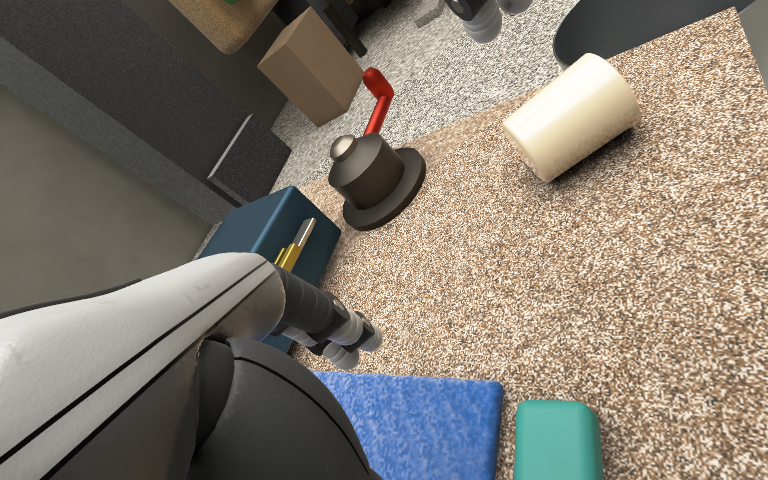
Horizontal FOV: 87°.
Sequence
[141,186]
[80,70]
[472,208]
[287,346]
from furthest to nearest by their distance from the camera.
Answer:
[141,186] → [80,70] → [287,346] → [472,208]

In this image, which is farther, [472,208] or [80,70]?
[80,70]

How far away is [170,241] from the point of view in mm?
2337

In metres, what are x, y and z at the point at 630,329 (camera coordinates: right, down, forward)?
(0.175, 0.064, 0.286)

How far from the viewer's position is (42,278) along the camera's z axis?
187.8cm

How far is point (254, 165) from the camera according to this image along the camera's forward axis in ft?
7.17

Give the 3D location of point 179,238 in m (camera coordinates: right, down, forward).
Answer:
(-1.208, -0.009, 2.379)

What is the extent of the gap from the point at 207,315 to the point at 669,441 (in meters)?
0.28

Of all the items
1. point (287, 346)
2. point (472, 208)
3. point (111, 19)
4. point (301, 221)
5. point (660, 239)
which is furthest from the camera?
point (111, 19)

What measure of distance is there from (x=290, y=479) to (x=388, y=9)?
3.24m

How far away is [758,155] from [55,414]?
413mm

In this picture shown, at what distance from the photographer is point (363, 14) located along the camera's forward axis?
10.146ft

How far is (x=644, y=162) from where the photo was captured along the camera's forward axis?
35.6 centimetres

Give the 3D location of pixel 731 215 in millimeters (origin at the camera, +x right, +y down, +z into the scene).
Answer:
(248, -17, 287)

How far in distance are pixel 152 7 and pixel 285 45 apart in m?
1.22

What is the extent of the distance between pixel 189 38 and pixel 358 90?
1291 mm

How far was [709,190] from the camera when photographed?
0.31 metres

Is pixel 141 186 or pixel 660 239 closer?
pixel 660 239

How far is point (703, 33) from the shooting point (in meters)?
0.40

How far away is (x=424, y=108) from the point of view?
163.8 cm

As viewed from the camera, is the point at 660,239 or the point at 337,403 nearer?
the point at 337,403

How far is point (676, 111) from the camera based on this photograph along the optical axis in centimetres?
36.5

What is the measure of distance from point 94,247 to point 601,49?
2.33m
